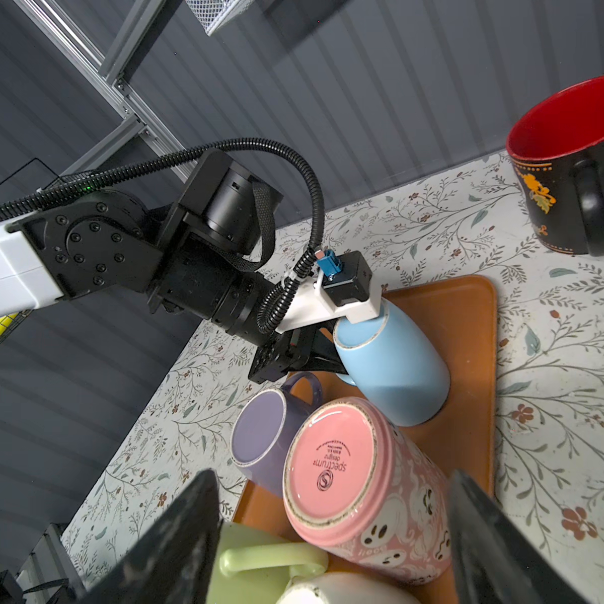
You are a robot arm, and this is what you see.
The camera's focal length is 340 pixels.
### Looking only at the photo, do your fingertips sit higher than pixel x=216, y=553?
yes

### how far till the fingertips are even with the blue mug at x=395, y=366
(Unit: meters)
0.165 m

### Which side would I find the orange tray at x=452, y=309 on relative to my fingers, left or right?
right

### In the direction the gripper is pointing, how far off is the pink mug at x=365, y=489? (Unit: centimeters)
6.3 cm

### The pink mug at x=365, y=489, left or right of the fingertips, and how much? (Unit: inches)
0.8 in right

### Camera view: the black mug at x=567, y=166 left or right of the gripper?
right

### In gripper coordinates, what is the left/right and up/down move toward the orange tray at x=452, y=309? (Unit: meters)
0.140 m right; 0.099 m down

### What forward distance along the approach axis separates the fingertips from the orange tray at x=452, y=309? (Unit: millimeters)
273 mm

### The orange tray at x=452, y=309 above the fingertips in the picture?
yes

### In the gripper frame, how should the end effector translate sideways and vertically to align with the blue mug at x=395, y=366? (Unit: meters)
0.055 m right; 0.090 m down

